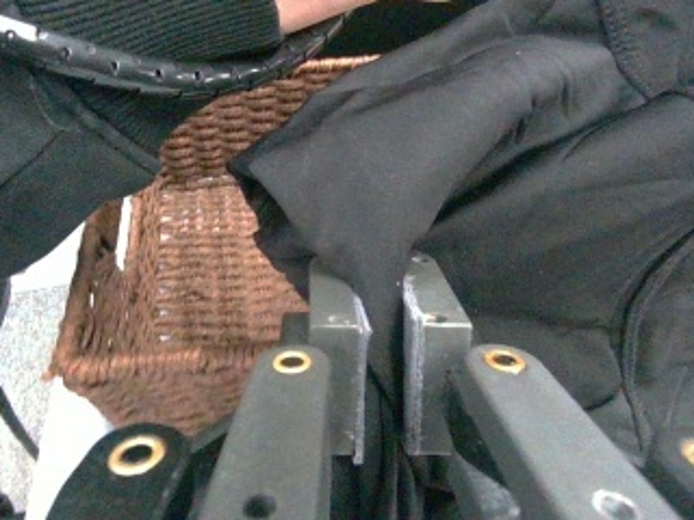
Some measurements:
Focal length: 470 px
**Question:** For my depth test, please say which of pixel (163, 328) and pixel (226, 55) is the farther object.
**Answer:** Pixel (163, 328) is the more distant one.

**Question:** Please identify which of pixel (9, 321) and pixel (200, 304) is nearest the camera.
**Answer:** I'd say pixel (200, 304).

**Question:** what is distance between pixel (53, 328) and pixel (163, 328)
(Unit: centimeters)
**Answer:** It's about 97.9 centimetres.

**Question:** What's the distance to pixel (53, 328) from the camera position? (Unit: centimeters)
**Answer:** About 111.1 centimetres from the camera.

**Question:** camera to pixel (497, 380) distance pls
(Unit: centimeters)
**Answer:** Looks like 6.6 centimetres.

**Question:** Need depth of pixel (382, 317) from the camera. (Unit: centimeters)
**Answer:** I'd estimate 8.7 centimetres.

**Question:** So how far is pixel (9, 321) from pixel (200, 304)? (Unit: centimeters)
**Answer:** They're about 106.5 centimetres apart.

**Question:** What is the true 3D distance from pixel (497, 380) to pixel (382, 317)? (Unit: centimeters)
**Answer:** Estimated: 2.6 centimetres.

